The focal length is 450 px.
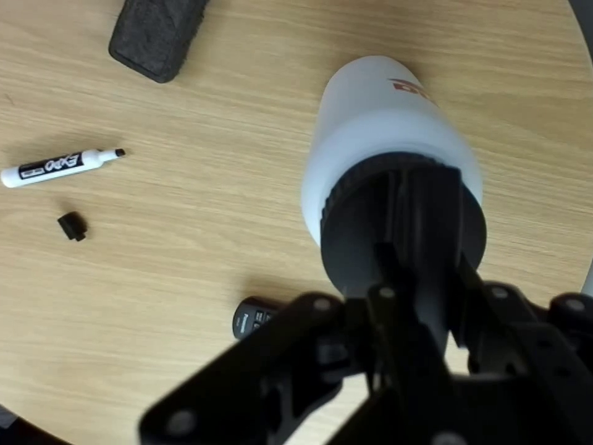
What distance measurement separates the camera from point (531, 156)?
40.7 cm

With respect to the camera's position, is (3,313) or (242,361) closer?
(242,361)

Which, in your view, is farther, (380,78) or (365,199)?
(380,78)

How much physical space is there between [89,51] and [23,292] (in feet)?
0.945

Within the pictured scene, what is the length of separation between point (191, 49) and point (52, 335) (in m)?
0.380

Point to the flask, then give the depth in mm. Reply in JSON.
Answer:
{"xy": [359, 121], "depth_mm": 206}

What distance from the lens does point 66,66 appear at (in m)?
0.409

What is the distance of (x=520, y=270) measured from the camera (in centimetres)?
46.0

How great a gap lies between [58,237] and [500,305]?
0.481 metres

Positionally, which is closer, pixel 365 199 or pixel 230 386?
pixel 230 386

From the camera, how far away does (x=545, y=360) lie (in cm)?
8.8

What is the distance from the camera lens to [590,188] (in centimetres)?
41.5

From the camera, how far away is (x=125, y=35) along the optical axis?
0.365 m

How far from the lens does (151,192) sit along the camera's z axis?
18.07 inches

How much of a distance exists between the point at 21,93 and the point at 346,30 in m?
0.292

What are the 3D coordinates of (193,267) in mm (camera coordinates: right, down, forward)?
(-110, 49, 497)

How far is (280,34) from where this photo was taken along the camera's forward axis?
1.246 ft

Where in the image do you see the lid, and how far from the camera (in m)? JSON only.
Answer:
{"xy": [349, 228], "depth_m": 0.182}

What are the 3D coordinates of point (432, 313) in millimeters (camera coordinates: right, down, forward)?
(43, 29, 141)
